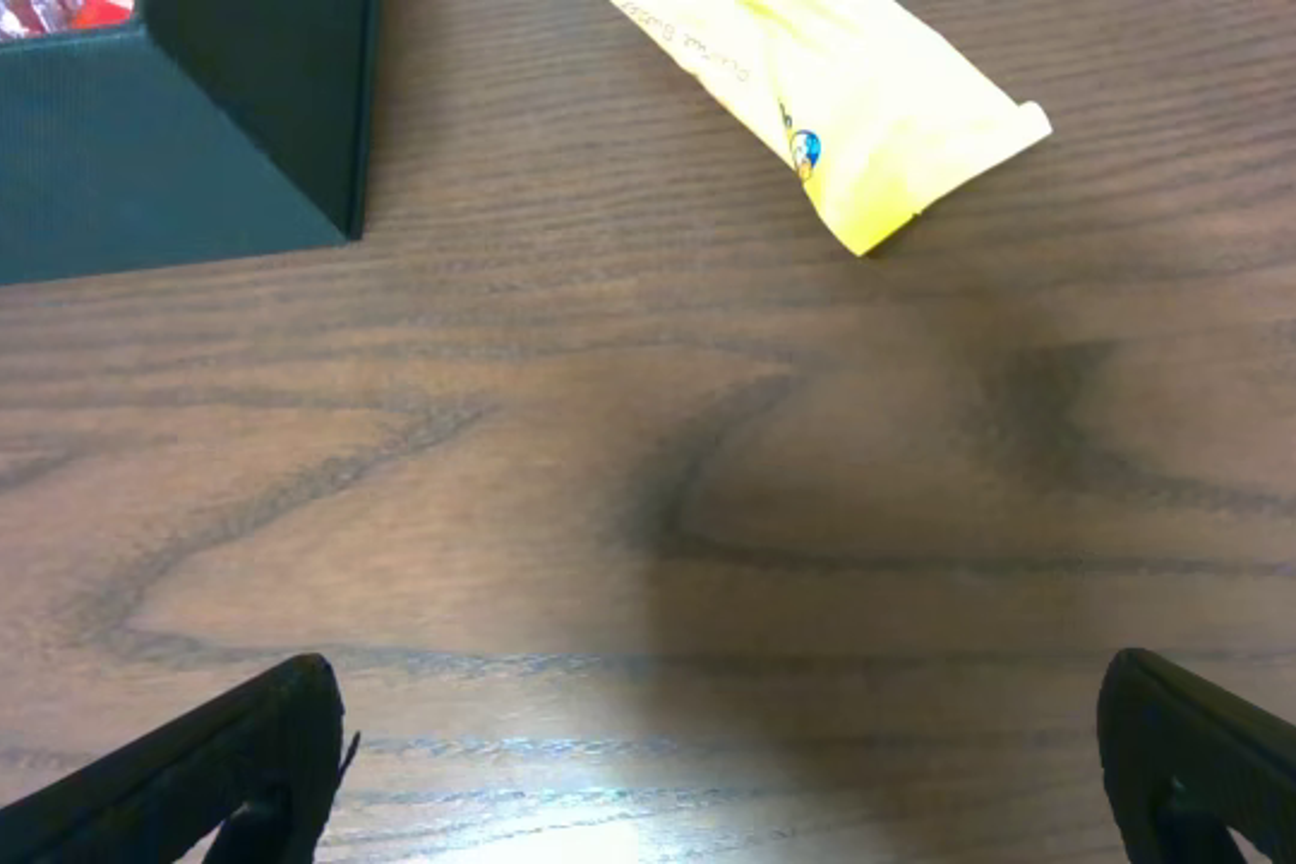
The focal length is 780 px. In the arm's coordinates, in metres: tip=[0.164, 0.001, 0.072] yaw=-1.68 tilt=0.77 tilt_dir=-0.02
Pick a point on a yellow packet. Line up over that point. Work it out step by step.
Yellow packet: pixel (862, 97)
Spot straight below the gripper: (740, 709)
Offset right in the picture: about 0.032 m
Offset up in the picture: about 0.140 m
Picture right, in the arm's axes = (cos(yaw), sin(yaw)) = (cos(-1.68), sin(-1.68)) = (-0.109, -0.994)
Picture up, in the arm's axes = (-sin(yaw), cos(yaw)) = (0.994, -0.109)
Move = offset right * picture right + offset up * picture up = 0.032 * (-0.109, -0.994) + 0.140 * (0.994, -0.109) = (0.136, -0.047) m
New position = tip + move = (0.164, 0.001) + (0.136, -0.047) = (0.300, -0.046) m
Length of the move = sqrt(0.136^2 + (-0.047)^2) = 0.144 m
Lined up before the move (within 0.02 m)? 0.144 >= 0.02, so no
